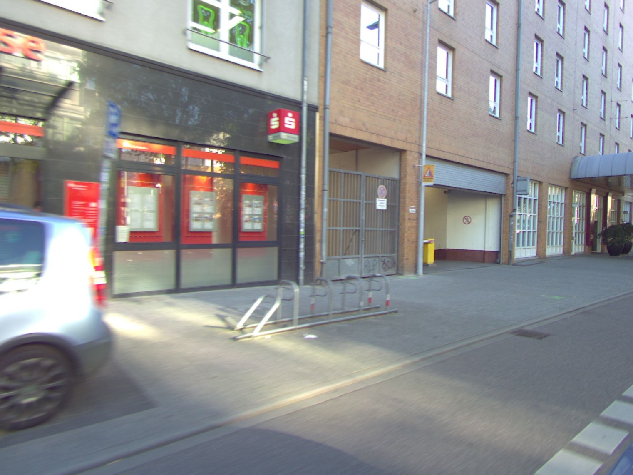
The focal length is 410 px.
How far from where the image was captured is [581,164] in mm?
22944

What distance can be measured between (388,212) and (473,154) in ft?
15.7

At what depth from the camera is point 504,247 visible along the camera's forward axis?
1833cm

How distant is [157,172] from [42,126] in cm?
211

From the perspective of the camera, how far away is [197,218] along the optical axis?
8876 mm

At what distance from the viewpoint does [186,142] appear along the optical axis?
8360mm

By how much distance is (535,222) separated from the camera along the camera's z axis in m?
20.5

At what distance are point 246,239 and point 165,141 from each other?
2676mm

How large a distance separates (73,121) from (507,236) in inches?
670

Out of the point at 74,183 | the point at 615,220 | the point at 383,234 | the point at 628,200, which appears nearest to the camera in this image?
the point at 74,183

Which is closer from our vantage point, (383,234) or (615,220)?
(383,234)

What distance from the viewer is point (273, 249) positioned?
10184 millimetres

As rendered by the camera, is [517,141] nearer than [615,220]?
Yes

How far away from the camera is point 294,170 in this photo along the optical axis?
398 inches

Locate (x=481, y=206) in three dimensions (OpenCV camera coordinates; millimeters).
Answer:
(7542, -1370, 18841)

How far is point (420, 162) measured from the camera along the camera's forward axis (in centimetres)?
1321

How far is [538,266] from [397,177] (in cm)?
783

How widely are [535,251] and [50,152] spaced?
20805 millimetres

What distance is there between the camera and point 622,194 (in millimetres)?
30279

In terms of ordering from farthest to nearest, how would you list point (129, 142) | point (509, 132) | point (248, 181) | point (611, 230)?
point (611, 230) → point (509, 132) → point (248, 181) → point (129, 142)

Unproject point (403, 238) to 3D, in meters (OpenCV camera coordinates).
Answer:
(2.81, 0.03, 13.25)

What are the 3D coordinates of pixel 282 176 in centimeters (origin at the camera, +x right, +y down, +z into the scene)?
(-82, -141, 996)

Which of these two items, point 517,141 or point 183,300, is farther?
point 517,141
